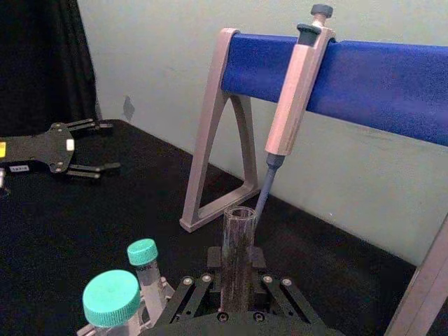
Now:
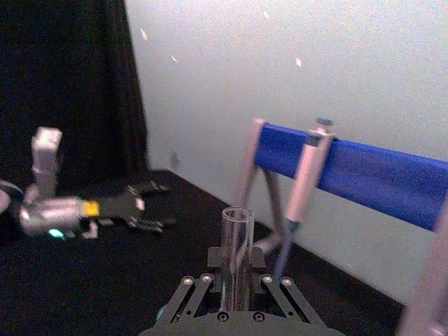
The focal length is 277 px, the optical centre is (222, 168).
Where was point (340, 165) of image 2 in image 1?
[339, 75]
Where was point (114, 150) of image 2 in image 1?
[54, 96]
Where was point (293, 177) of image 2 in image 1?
[275, 98]
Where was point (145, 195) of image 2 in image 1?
[76, 133]
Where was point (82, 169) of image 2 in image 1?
[13, 119]
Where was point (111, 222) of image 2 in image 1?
[26, 168]
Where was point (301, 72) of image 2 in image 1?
out of view
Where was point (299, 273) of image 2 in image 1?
[274, 225]
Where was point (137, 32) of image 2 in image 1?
out of view
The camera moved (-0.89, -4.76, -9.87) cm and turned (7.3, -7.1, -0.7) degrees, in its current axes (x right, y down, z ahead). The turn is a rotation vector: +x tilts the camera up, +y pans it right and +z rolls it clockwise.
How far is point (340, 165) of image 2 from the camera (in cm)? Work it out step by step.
Match in image 1: (339, 75)
Lens distortion: small
Without the rotation = (339, 75) rotated by (-7.3, 7.1, 0.7) degrees = (378, 110)
Parallax in y = 110 - 165 = -55 px
Pixels from centre = 110 - 168 = -58 px
Depth = (focal length × move down - pixels from centre × move ahead) / parallax = (277 × (-4.76) - (-58) × (-9.87)) / (-55) = (-1318.52 - 572.46) / (-55) = -1890.98 / (-55) = 34.4 cm
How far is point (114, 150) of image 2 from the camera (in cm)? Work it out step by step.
Match in image 1: (54, 96)
Lens distortion: small
Without the rotation = (54, 96) rotated by (-7.3, 7.1, 0.7) degrees = (102, 134)
Parallax in y = 134 - 150 = -16 px
Pixels from centre = 134 - 168 = -34 px
Depth = (focal length × move down - pixels from centre × move ahead) / parallax = (277 × (-4.76) - (-34) × (-9.87)) / (-16) = (-1318.52 - 335.58) / (-16) = -1654.1 / (-16) = 103.4 cm
